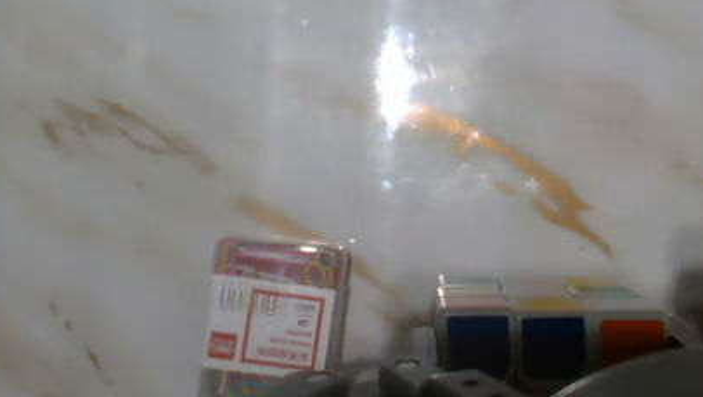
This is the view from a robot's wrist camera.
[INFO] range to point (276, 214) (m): 0.33
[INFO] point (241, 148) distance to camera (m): 0.33
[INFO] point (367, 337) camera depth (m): 0.33
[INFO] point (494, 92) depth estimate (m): 0.33
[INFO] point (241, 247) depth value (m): 0.31
